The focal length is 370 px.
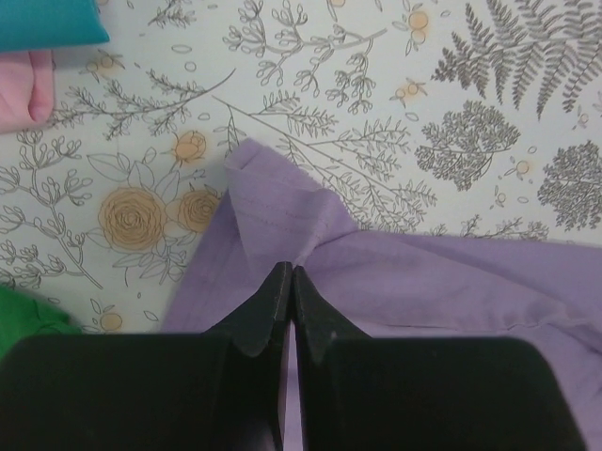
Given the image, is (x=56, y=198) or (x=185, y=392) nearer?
(x=185, y=392)

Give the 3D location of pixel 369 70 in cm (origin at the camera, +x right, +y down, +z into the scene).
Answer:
(4.8, -10.1, 23.4)

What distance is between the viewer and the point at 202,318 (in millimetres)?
232

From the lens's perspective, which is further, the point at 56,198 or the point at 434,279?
the point at 434,279

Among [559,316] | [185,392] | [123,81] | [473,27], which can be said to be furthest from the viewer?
[559,316]

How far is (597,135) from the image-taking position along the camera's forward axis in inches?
10.17

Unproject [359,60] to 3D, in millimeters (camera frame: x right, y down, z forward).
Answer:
(42, -107, 232)

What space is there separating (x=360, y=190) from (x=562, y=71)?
16.4 cm

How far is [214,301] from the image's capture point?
232 mm

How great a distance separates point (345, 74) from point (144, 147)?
132 mm

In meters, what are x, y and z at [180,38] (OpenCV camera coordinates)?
(-0.068, -0.114, 0.218)

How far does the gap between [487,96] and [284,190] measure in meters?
0.153

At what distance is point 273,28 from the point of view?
0.224 m

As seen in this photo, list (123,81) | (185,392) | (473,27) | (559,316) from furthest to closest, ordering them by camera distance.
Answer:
(559,316)
(473,27)
(123,81)
(185,392)

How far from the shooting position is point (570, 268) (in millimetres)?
264

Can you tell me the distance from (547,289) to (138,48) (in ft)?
1.042

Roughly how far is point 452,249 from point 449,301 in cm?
3.6

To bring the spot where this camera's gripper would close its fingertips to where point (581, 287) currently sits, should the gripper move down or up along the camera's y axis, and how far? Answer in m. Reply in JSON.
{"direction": "down", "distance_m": 0.025}

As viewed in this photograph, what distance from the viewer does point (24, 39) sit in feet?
0.557

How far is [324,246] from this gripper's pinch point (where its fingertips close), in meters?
0.091

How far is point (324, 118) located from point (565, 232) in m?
0.192

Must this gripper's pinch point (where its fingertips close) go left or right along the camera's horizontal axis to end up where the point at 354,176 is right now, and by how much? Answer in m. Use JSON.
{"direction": "right", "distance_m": 0.040}

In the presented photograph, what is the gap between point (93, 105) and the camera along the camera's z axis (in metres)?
0.215

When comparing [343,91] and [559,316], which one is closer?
[343,91]

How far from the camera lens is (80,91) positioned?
213mm

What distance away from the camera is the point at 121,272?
225 mm

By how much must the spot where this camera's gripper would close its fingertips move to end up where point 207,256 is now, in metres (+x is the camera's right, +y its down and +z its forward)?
(-0.052, -0.001, 0.080)
